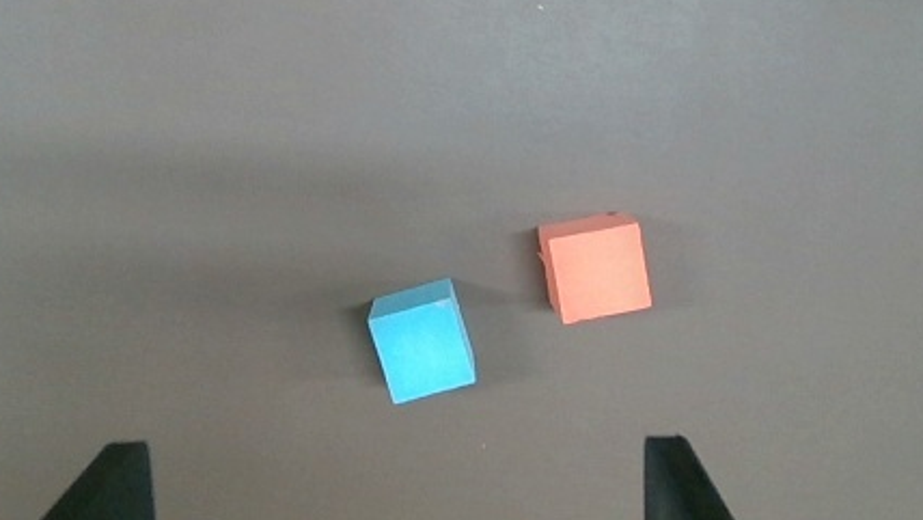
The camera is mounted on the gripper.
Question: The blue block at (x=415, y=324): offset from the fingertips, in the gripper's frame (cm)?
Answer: 1.3 cm to the left; 10.6 cm down; 38.8 cm forward.

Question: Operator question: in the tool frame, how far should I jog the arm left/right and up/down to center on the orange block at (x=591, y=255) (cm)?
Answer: 10.5 cm to the right; 5.9 cm down.

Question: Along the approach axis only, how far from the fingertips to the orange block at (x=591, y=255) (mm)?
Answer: Around 388 mm.

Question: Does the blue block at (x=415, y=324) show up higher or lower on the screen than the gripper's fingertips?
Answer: Higher.

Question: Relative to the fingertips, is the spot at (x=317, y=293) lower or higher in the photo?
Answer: Higher.

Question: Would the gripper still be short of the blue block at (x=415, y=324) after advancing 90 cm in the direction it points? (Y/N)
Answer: N.

